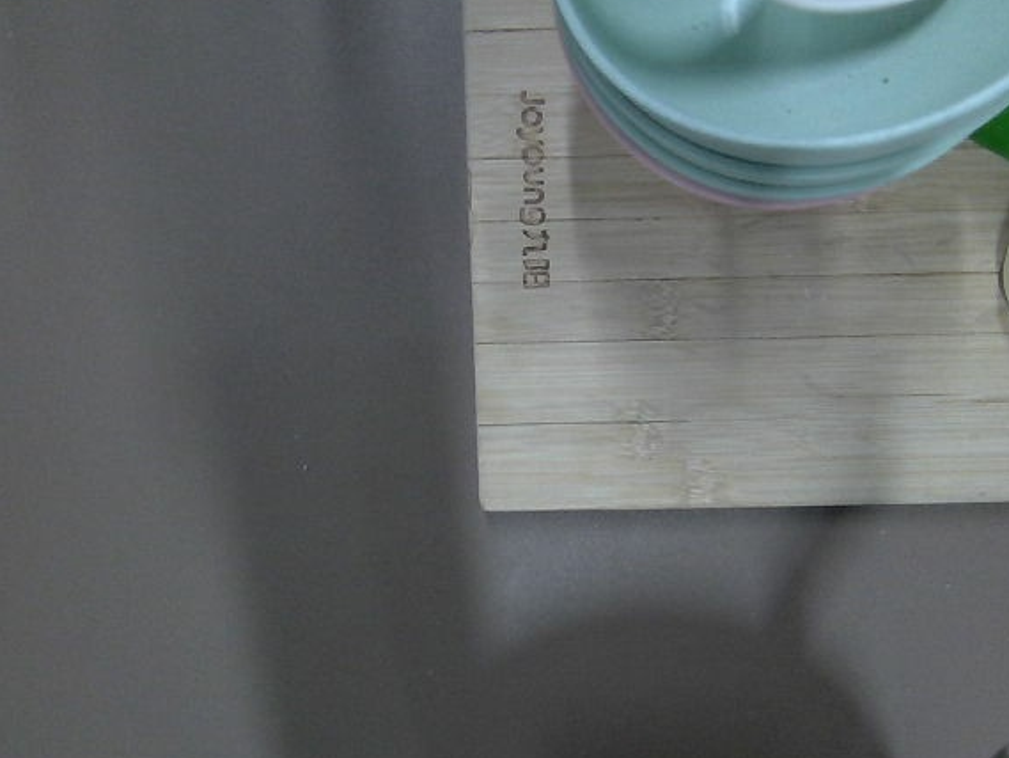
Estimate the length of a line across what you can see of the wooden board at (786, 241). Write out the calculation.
True size ≈ 19.9 cm
Opposite edges: (471, 246), (1007, 238)
Size in pixels = √((1007 - 471)² + (246 - 238)²) = 536 px
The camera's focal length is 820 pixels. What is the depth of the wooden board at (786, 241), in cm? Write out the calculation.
Distance = focal length · true size / size in pixels = 820 · 19.9 / 536 = 30.4 cm
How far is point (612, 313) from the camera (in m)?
0.31
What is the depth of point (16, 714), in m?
0.34
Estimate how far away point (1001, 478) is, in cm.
31.3
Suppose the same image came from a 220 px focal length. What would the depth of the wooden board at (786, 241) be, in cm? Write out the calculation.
Distance = focal length · true size / size in pixels = 220 · 19.9 / 536 = 8.2 cm
